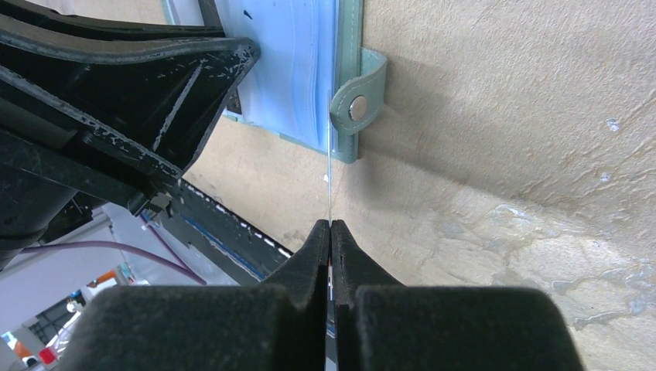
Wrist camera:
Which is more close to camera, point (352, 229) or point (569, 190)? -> point (569, 190)
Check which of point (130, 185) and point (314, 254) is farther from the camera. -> point (130, 185)
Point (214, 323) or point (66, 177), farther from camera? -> point (66, 177)
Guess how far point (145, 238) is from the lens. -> about 59.5 centimeters
